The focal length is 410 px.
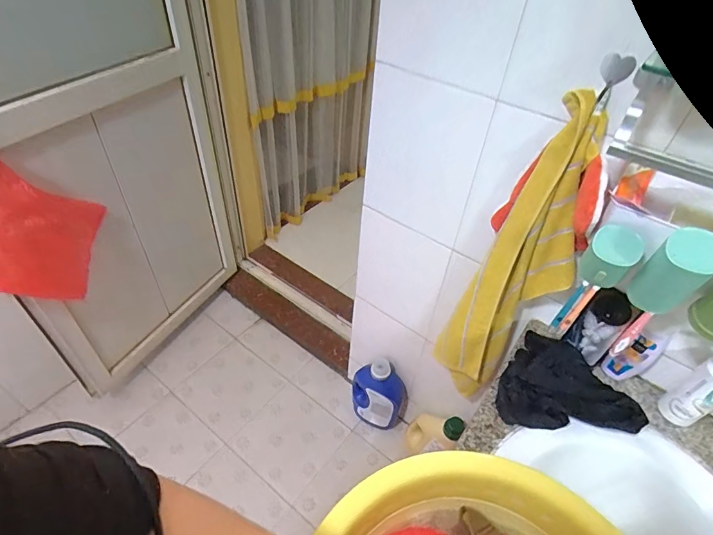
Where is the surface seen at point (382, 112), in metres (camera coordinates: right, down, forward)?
(0.055, -0.323, 0.859)

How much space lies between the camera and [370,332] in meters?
1.333

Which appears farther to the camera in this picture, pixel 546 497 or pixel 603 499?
pixel 603 499

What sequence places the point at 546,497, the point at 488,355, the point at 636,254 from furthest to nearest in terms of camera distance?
the point at 488,355, the point at 636,254, the point at 546,497

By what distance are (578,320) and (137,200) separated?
4.358ft

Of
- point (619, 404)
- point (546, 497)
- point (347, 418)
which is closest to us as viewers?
point (546, 497)

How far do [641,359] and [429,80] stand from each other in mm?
619

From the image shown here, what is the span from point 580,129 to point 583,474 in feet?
1.834

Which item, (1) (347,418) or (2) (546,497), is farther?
(1) (347,418)

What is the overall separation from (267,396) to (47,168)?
100.4 cm

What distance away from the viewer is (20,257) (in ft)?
2.967

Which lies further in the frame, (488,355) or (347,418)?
(347,418)

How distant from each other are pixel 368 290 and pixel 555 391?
625 millimetres

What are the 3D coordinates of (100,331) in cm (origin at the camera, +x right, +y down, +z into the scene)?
(-81.0, 20.3, 130.7)

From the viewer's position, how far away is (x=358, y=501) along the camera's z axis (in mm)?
468

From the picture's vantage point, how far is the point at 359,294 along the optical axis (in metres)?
1.256

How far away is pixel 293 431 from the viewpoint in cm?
145.3

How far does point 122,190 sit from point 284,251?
0.833 metres

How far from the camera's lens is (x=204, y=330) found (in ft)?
5.561

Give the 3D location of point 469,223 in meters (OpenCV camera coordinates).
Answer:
(0.235, -0.092, 0.864)

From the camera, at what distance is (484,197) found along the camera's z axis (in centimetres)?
80.8

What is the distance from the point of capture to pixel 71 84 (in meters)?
0.870

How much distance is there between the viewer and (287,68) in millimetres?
1912
